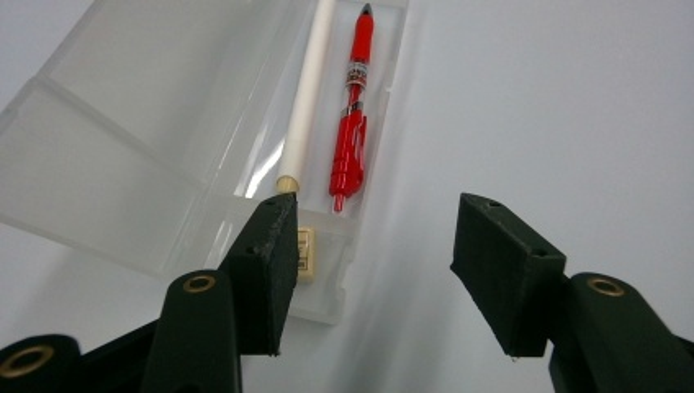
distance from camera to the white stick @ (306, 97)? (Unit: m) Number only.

0.193

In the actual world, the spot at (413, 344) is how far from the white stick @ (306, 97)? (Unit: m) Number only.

0.134

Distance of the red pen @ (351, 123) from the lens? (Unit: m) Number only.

0.186

